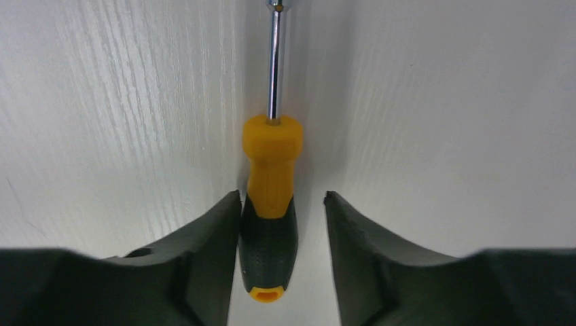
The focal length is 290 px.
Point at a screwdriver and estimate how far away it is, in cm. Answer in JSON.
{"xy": [272, 134], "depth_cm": 12.1}
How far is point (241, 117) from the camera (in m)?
0.133
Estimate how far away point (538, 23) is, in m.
0.129
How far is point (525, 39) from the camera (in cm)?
13.2
